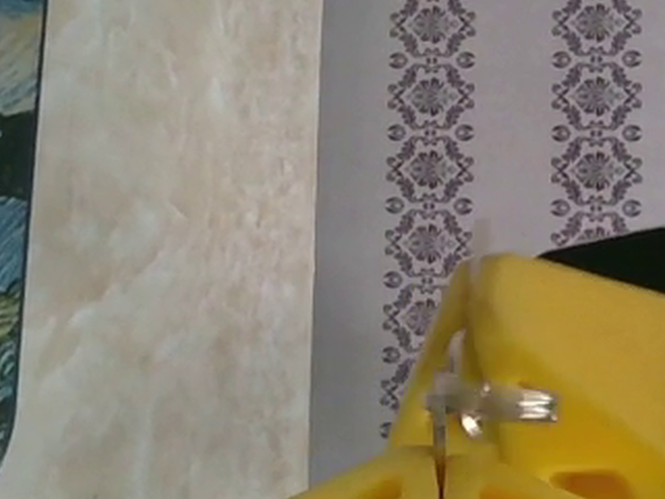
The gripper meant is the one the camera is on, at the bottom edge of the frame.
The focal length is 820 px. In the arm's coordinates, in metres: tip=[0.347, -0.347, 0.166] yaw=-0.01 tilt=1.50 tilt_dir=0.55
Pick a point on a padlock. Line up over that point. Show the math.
Padlock: pixel (502, 404)
Where the gripper would land: (442, 494)
Offset right in the picture ≈ 0.002 m
Offset up in the picture ≈ 0.010 m
Picture right, in the arm's axes = (cos(yaw), sin(yaw)) = (cos(-0.01), sin(-0.01)) = (1.000, -0.010)
Picture up, in the arm's axes = (-sin(yaw), cos(yaw)) = (0.010, 1.000)
Move = offset right × picture right + offset up × picture up = 0.002 × (1.000, -0.010) + 0.010 × (0.010, 1.000) = (0.002, 0.010) m
New position = tip + move = (0.347, -0.347) + (0.002, 0.010) = (0.349, -0.337) m
Length of the move = √(0.002² + 0.010²) = 0.010 m
Lined up before the move (within 0.02 m)? 0.010 < 0.02, so yes
